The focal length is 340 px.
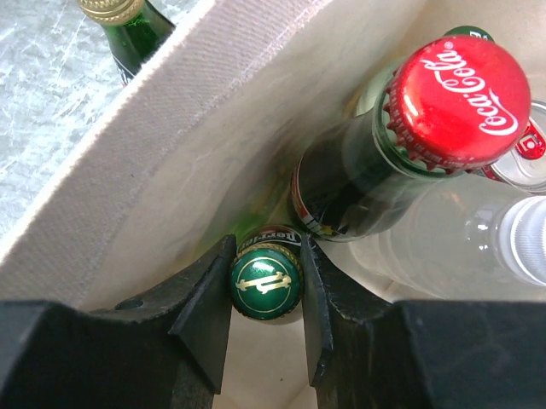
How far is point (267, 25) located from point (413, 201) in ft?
0.28

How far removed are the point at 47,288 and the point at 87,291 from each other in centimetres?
1.4

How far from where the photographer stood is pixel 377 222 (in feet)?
0.45

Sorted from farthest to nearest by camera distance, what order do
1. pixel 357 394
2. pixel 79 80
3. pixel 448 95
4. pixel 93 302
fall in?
pixel 79 80
pixel 93 302
pixel 448 95
pixel 357 394

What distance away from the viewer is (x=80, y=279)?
76mm

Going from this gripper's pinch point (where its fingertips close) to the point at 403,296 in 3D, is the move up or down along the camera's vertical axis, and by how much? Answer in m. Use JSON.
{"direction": "down", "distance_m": 0.061}

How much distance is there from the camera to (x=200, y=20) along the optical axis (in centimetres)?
5.8

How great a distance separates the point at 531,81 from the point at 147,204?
0.21 m

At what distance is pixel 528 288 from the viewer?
127mm

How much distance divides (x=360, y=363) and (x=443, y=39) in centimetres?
6.4

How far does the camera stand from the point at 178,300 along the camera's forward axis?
0.08 metres

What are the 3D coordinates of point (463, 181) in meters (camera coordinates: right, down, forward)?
(0.082, -0.010, 0.149)

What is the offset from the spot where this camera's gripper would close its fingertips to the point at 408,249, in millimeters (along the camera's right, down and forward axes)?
(69, 5, 17)

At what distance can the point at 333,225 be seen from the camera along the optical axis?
155 mm

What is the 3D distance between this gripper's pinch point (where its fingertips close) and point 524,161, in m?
0.14

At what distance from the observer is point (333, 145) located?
124mm

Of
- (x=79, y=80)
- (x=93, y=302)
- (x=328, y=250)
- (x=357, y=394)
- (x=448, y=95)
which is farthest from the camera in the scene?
(x=79, y=80)

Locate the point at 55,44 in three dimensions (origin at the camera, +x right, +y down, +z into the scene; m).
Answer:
(-0.220, -0.156, 0.326)

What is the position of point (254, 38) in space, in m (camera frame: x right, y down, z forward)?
(-0.005, -0.034, 0.069)

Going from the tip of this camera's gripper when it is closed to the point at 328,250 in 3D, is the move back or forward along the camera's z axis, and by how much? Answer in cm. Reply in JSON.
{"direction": "forward", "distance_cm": 15.1}

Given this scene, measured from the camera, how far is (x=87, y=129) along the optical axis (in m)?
0.32

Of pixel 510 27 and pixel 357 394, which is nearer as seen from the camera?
pixel 357 394

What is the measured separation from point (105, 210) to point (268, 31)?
50 mm

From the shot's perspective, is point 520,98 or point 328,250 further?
point 328,250

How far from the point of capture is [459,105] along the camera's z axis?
0.208 ft

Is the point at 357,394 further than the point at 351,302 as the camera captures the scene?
No
